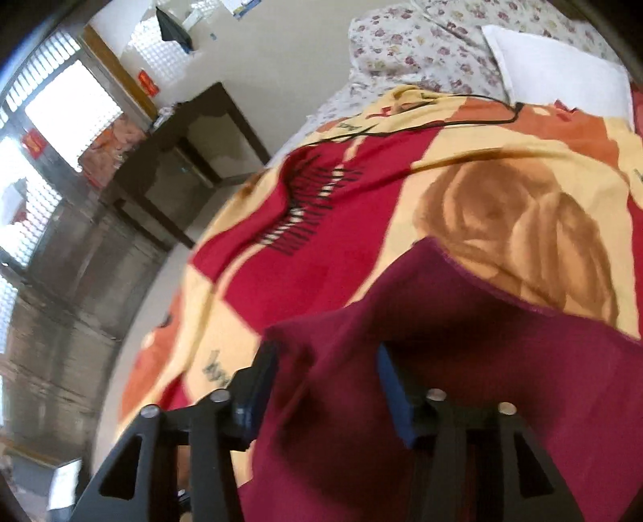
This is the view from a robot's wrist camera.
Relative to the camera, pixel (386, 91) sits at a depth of 19.3 inches.
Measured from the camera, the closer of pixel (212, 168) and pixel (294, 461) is pixel (294, 461).
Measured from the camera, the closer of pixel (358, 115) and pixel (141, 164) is pixel (358, 115).
